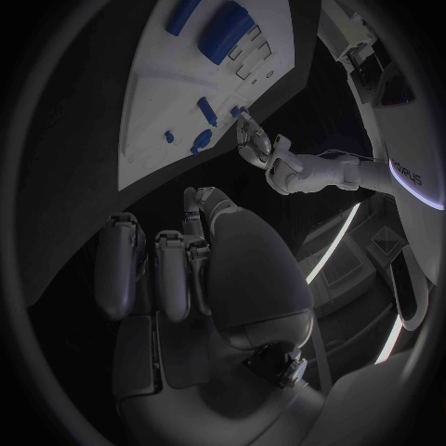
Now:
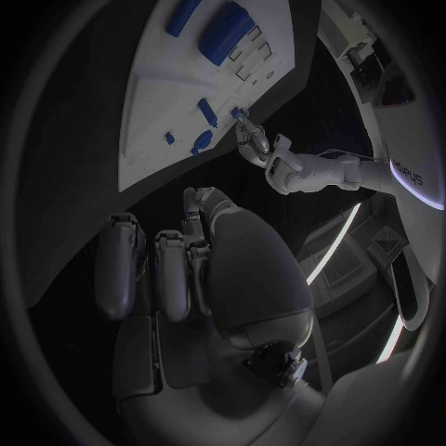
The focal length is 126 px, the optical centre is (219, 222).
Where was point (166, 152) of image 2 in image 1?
[166, 151]
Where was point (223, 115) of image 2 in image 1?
[223, 114]
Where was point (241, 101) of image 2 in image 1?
[240, 100]
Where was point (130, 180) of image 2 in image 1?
[129, 179]
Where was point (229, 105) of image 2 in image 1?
[229, 104]
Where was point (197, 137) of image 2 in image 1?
[196, 137]
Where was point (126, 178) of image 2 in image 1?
[126, 177]
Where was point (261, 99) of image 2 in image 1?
[261, 99]
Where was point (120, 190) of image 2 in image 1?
[119, 188]
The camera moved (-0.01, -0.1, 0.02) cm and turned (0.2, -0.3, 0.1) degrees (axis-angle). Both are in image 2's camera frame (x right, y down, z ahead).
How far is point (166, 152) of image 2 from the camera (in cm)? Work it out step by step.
Match in image 1: (166, 151)
Lens distortion: too large to triangulate
Depth: about 26.1 cm
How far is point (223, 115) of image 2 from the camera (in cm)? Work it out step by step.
Match in image 1: (223, 114)
Lens distortion: too large to triangulate
Depth: about 28.8 cm
